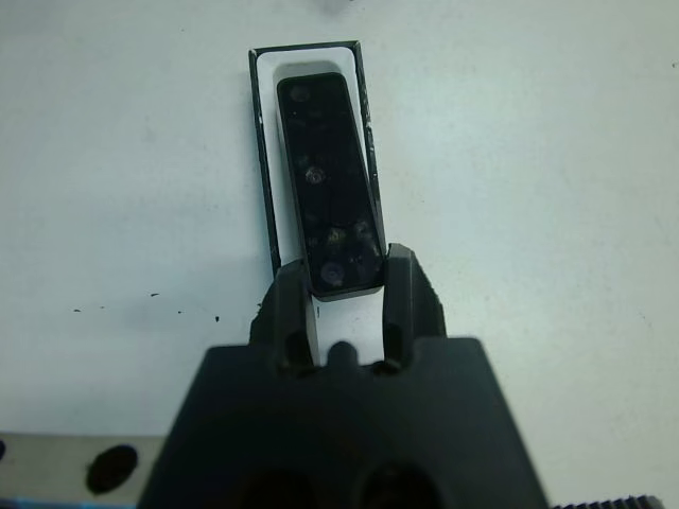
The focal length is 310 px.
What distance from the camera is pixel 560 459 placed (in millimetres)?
158

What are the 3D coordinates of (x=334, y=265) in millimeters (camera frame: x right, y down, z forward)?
(-6, -2, 115)

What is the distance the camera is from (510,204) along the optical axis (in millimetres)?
162

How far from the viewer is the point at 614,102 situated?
0.548 feet

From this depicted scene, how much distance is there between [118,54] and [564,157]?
0.770ft

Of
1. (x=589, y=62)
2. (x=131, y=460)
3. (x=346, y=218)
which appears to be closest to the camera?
(x=346, y=218)

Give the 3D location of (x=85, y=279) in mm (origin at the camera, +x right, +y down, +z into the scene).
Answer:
(-127, 3, 149)

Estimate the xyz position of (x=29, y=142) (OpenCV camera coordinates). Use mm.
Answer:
(-159, -64, 150)

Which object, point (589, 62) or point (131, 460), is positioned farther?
point (589, 62)

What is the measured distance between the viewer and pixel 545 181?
16.3cm

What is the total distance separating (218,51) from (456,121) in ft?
0.41

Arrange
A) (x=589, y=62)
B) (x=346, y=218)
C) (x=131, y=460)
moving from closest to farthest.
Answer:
(x=346, y=218) < (x=131, y=460) < (x=589, y=62)

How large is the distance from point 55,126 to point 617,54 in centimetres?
29.9

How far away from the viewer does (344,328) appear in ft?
0.51

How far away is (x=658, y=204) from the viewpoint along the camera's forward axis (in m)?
0.17

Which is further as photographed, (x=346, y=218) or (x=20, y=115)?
(x=20, y=115)

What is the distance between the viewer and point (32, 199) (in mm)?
149

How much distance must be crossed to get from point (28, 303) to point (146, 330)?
0.06 meters

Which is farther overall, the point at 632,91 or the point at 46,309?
the point at 632,91

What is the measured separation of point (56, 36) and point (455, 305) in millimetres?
247

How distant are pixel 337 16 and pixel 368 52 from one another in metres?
0.03

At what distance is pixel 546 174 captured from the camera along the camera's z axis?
6.44 inches

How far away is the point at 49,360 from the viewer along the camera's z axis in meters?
0.15
